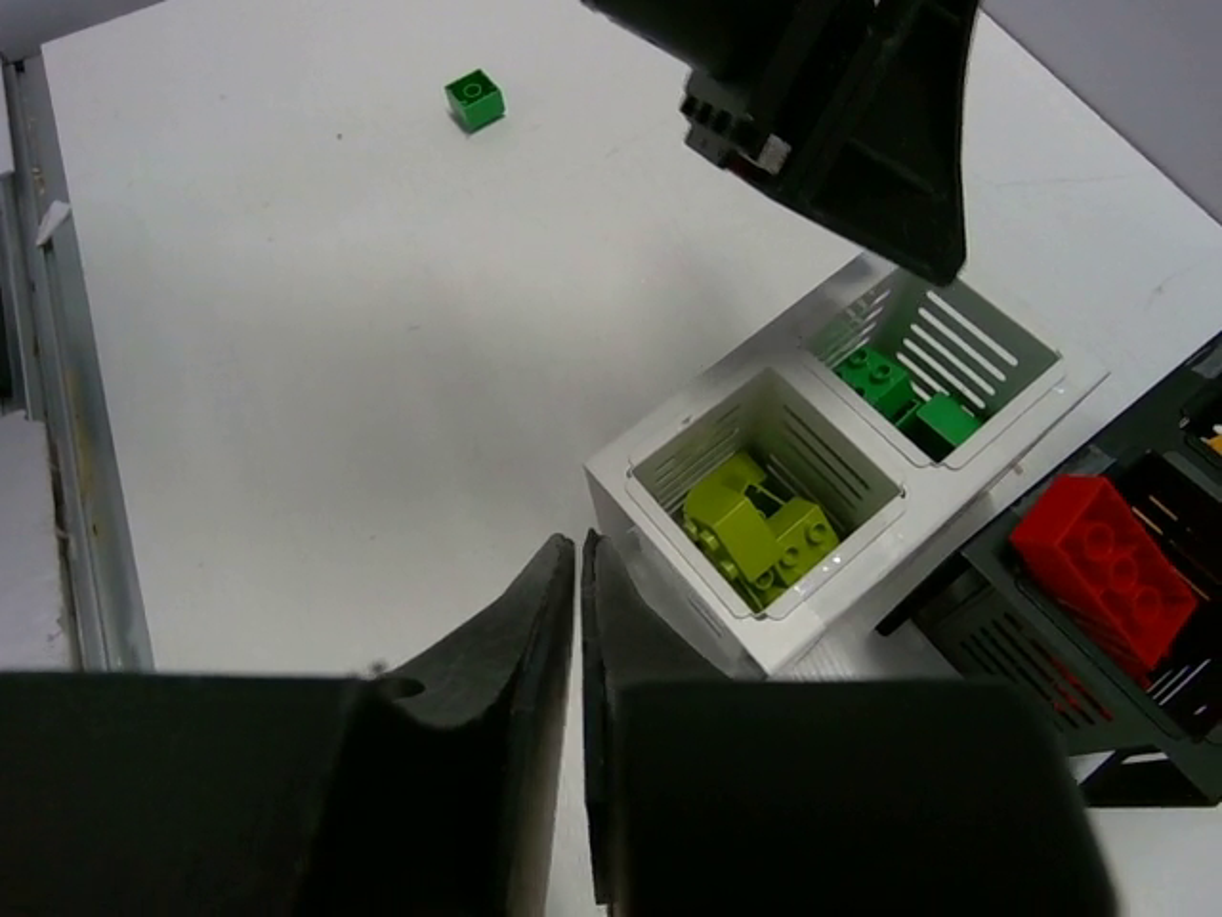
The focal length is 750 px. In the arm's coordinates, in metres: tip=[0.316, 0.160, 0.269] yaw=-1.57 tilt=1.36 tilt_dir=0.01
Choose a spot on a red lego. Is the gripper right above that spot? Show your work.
Red lego: pixel (1083, 545)
Where the gripper would land: (628, 731)
Offset right in the image ~ 0.157 m
Offset up in the image ~ 0.037 m
Image right, in the arm's axes = (cos(yaw), sin(yaw)) = (cos(-1.57), sin(-1.57)) = (0.001, -1.000)
Image up, in the arm's axes = (-sin(yaw), cos(yaw)) = (1.000, 0.001)
Move = offset right * image right + offset up * image up = 0.157 * (0.001, -1.000) + 0.037 * (1.000, 0.001) = (0.037, -0.157) m
Goal = tip + move = (0.316, 0.160) + (0.037, -0.157) = (0.353, 0.003) m
Length of the move = sqrt(0.037**2 + (-0.157)**2) = 0.161 m
Lined up (within 0.02 m)? 0.161 >= 0.02, so no
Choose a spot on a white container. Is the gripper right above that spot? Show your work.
White container: pixel (774, 400)
Where the gripper would land: (628, 731)
Offset right in the image ~ 0.068 m
Offset up in the image ~ 0.120 m
Image right, in the arm's axes = (cos(yaw), sin(yaw)) = (cos(-1.57), sin(-1.57)) = (0.001, -1.000)
Image up, in the arm's axes = (-sin(yaw), cos(yaw)) = (1.000, 0.001)
Move = offset right * image right + offset up * image up = 0.068 * (0.001, -1.000) + 0.120 * (1.000, 0.001) = (0.120, -0.068) m
Goal = tip + move = (0.316, 0.160) + (0.120, -0.068) = (0.436, 0.092) m
Length of the move = sqrt(0.120**2 + (-0.068)**2) = 0.138 m
Lined up (within 0.02 m)? 0.138 >= 0.02, so no
